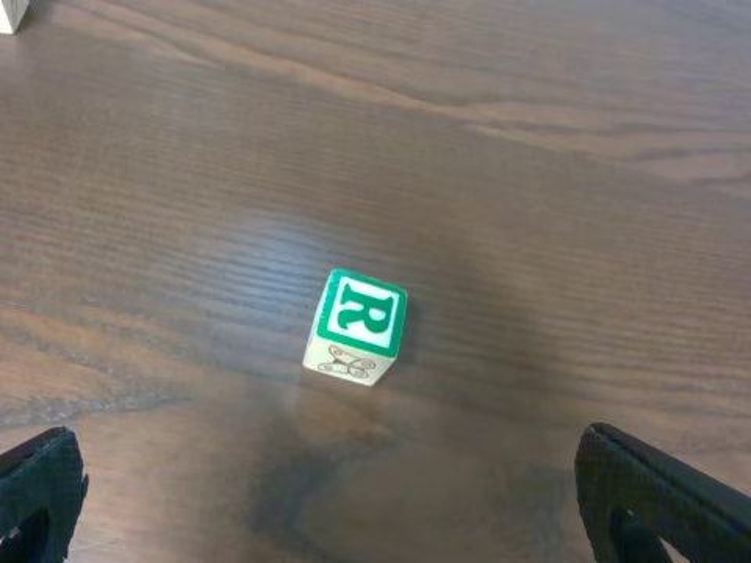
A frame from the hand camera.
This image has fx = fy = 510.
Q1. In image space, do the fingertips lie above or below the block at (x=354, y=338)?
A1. below

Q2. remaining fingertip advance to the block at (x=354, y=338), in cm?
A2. 8.1 cm

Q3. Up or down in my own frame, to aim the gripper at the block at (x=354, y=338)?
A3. down

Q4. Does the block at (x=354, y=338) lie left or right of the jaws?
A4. right

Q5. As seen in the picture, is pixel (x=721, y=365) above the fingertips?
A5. yes

